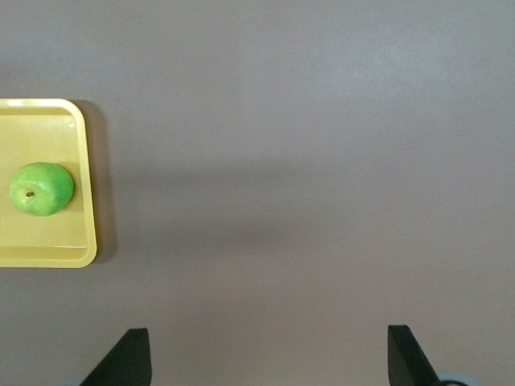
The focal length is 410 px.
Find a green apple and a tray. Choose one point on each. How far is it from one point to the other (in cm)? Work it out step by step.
Green apple: at (41, 185), depth: about 57.4 cm
Tray: at (6, 135), depth: about 62.8 cm
Offset across the image: about 11.9 cm
Depth offset = 62.8 - 57.4 = 5.4 cm
Straight-line distance = sqrt(offset across the image^2 + depth offset^2) = sqrt(11.9^2 + 5.4^2) = 13.1 cm
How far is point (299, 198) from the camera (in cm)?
62.8
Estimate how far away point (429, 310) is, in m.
0.654
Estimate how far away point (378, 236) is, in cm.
63.4
